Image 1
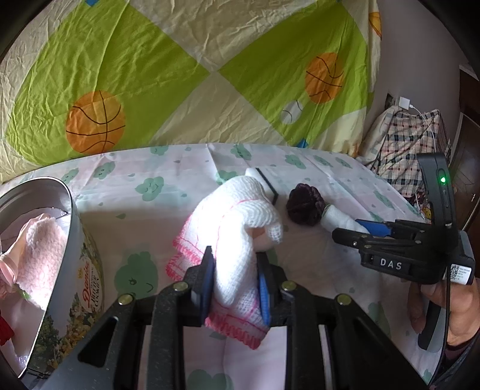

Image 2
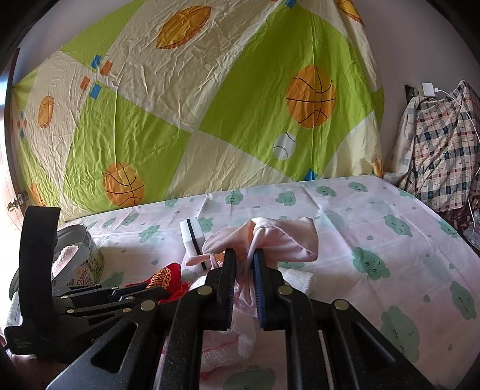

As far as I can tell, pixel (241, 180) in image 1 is 12.8 cm from the camera.
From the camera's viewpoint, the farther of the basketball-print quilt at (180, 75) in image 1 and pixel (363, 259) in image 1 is the basketball-print quilt at (180, 75) in image 1.
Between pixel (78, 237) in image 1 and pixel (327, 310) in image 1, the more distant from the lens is pixel (78, 237) in image 1.
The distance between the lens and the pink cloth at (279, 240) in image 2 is 11.4 cm.
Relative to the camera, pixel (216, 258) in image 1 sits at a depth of 9.8 cm.
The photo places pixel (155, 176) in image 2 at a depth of 46.0 cm.
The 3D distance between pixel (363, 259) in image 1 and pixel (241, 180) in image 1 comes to 12.5 cm.
